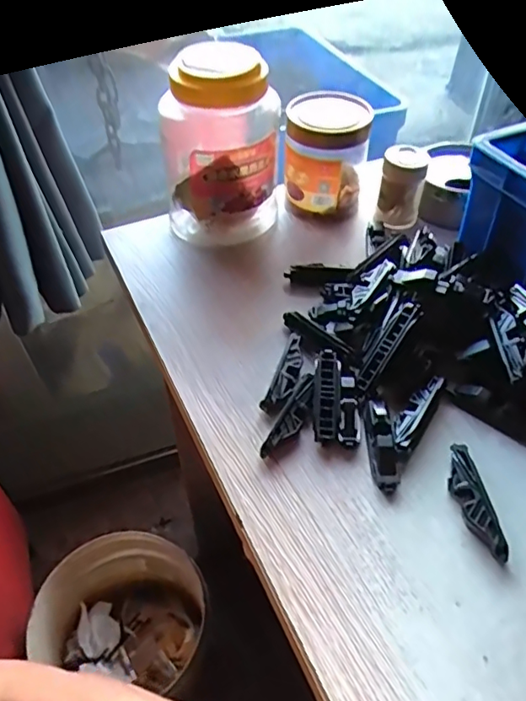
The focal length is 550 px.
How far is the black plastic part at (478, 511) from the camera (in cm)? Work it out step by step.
Opposite edges: (451, 445), (503, 565)
Actual span: about 8.7 cm
Span in the image = sqrt((503 - 451)^2 + (565 - 445)^2) = 131 px
Depth = focal length * actual span / span in the image = 550 * 8.7 / 131 = 36.5 cm
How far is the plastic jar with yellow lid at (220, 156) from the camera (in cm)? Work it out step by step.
Opposite edges: (213, 41), (232, 245)
Actual span: about 20.5 cm
Span in the image = sqrt((232 - 213)^2 + (245 - 41)^2) = 205 px
Depth = focal length * actual span / span in the image = 550 * 20.5 / 205 = 55.0 cm
